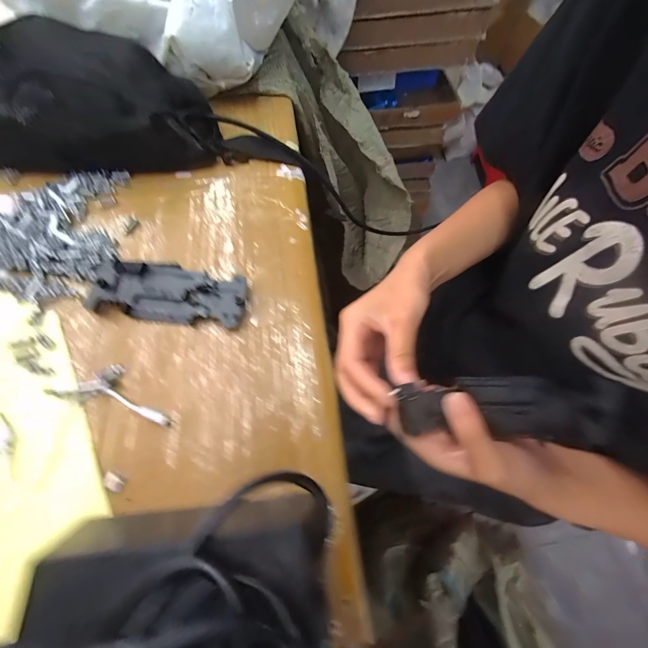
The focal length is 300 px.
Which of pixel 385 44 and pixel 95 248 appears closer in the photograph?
pixel 95 248

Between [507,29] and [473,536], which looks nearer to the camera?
[473,536]

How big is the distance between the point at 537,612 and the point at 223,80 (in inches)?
37.96

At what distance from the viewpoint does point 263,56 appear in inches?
16.10

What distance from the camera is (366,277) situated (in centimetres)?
57.3

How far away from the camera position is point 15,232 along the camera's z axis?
0.27 meters

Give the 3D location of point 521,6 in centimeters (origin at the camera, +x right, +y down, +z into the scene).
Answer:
(92.1, -148.0, 138.5)

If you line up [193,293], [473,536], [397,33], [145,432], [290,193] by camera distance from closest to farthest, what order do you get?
[145,432]
[193,293]
[290,193]
[473,536]
[397,33]

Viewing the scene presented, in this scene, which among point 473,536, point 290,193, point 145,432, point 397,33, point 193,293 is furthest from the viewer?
point 397,33

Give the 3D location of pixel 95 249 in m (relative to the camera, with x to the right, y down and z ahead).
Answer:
(-0.205, -0.067, 0.267)

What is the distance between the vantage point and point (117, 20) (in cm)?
31.0

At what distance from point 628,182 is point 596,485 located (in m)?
0.21

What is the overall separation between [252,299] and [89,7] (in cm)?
35.4

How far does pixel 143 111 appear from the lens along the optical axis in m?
0.27

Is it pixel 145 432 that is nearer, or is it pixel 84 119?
pixel 145 432

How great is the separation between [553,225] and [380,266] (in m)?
0.32

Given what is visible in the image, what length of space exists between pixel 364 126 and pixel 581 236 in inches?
16.42

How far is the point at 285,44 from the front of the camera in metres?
0.44

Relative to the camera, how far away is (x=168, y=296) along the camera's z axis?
24.5cm

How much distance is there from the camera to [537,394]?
0.19 m

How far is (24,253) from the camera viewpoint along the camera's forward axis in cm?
26.1

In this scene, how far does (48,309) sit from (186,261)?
115 mm

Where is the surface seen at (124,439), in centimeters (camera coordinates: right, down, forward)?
(-13.7, 7.9, 20.4)
